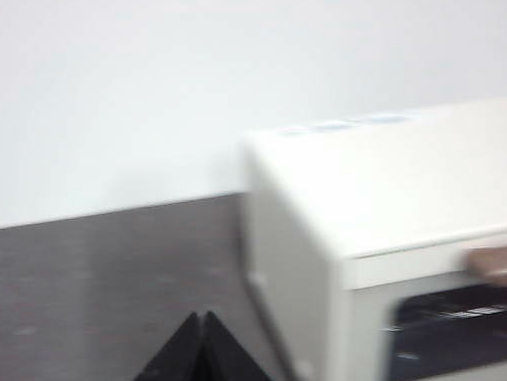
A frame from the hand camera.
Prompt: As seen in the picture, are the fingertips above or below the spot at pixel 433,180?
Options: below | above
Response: below

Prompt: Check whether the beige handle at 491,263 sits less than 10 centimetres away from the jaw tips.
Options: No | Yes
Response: No

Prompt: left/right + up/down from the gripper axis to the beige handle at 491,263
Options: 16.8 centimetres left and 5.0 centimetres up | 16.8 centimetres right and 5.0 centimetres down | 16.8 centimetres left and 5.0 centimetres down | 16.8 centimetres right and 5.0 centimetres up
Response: 16.8 centimetres right and 5.0 centimetres down

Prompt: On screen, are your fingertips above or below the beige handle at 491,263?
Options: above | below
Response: below

